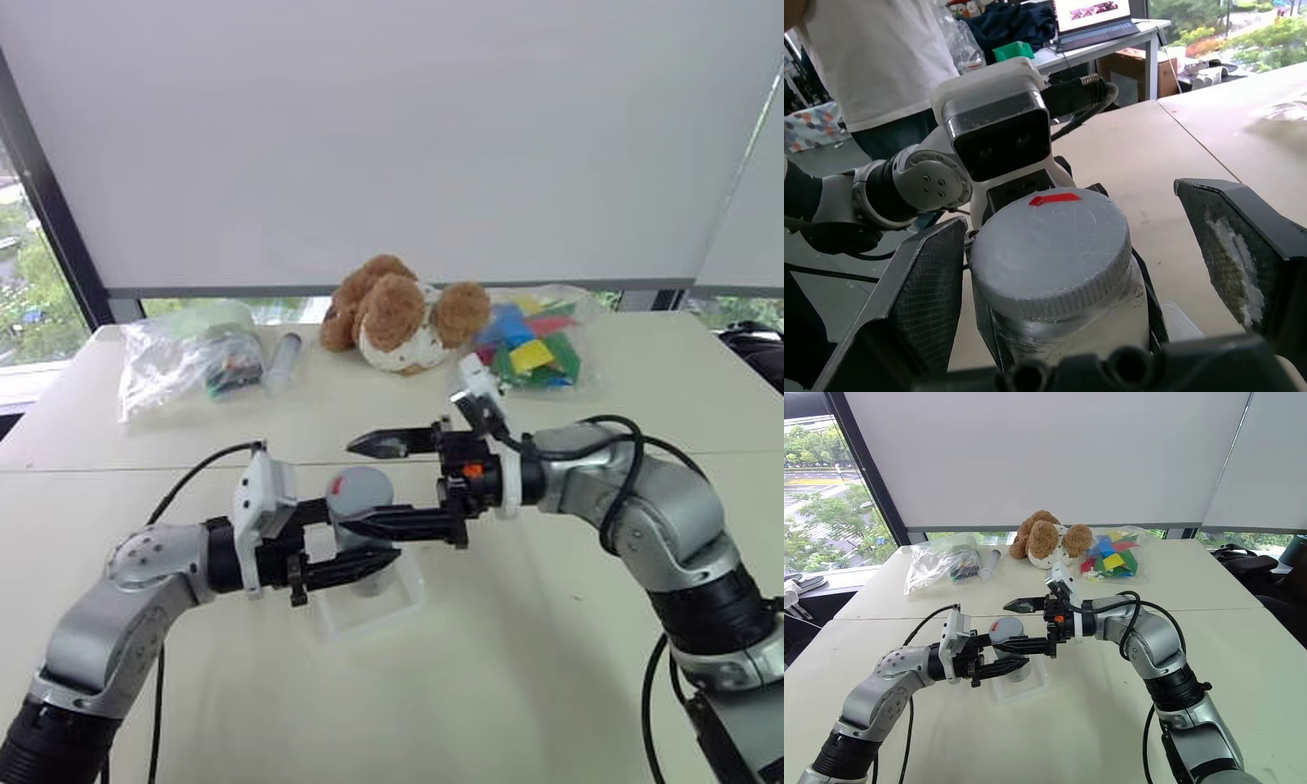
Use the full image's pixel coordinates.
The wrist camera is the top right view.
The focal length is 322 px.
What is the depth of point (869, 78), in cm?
95.8
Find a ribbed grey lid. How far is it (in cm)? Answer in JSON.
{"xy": [1050, 246], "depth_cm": 8.6}
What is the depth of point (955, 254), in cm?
8.9
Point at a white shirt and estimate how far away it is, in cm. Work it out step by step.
Position in the image: (881, 57)
Endpoints: (817, 72), (939, 29)
Apparent size = √((939 - 817)² + (72 - 29)²) = 129 px
Real size ≈ 39.7 cm
Depth = focal length × real size / apparent size = 322 × 39.7 / 129 = 99.1 cm
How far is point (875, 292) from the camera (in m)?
0.07
